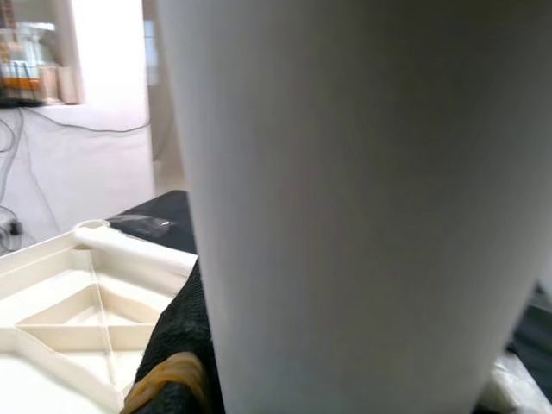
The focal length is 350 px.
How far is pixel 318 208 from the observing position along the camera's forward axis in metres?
0.051

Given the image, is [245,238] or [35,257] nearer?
[245,238]

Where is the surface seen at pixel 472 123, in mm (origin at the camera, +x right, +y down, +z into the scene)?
(25, -10, 45)

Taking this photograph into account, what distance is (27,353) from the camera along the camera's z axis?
0.334 meters

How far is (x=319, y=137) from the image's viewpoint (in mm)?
48

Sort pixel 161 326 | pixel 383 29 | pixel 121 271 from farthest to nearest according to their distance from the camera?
pixel 121 271 > pixel 161 326 > pixel 383 29

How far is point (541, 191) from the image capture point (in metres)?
0.050

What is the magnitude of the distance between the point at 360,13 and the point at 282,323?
0.048 metres

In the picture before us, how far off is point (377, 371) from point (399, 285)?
0.018m

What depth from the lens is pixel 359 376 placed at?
0.061m

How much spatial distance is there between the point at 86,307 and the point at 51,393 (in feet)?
0.385

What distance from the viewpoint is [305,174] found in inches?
1.95

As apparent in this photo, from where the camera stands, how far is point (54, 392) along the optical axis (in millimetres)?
301

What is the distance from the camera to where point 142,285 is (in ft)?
1.449

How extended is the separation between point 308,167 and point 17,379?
1.282 ft

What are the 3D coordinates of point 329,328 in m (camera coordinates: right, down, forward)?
(0.009, 0.021, 0.058)

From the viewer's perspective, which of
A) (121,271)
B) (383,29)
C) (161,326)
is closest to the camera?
(383,29)

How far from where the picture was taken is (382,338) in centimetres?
5.7

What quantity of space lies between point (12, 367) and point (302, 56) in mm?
411

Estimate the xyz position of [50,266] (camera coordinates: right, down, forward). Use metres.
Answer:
(-0.317, 0.086, 0.480)

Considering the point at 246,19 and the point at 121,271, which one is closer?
the point at 246,19

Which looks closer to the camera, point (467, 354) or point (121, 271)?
point (467, 354)
